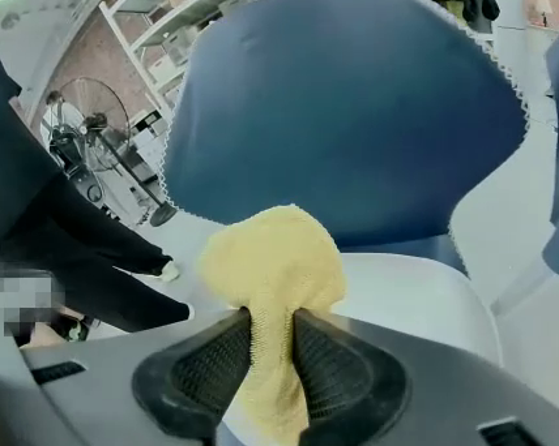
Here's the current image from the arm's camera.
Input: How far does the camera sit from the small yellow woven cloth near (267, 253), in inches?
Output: Approx. 4.2 in.
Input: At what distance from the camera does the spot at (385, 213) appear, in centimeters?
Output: Approx. 26.0 cm.
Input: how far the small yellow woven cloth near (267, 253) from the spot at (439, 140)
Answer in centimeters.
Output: Approx. 21.4 cm.
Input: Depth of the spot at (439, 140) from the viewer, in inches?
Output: Approx. 6.6 in.
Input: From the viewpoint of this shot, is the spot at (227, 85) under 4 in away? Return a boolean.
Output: False
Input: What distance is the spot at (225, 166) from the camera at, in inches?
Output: Approx. 10.1 in.
